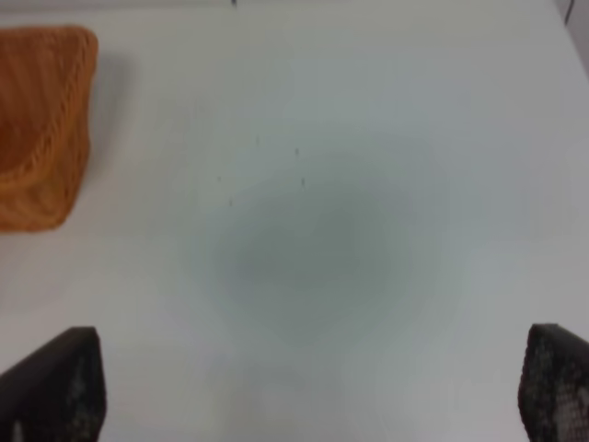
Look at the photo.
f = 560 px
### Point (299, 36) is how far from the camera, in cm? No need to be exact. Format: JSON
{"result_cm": 63}

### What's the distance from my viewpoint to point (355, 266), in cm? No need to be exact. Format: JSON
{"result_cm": 44}

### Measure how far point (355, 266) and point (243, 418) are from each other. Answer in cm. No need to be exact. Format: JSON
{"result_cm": 14}

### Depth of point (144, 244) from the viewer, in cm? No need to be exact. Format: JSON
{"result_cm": 46}

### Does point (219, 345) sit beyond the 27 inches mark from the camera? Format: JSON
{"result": false}

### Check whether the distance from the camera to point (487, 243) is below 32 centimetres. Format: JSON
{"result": false}

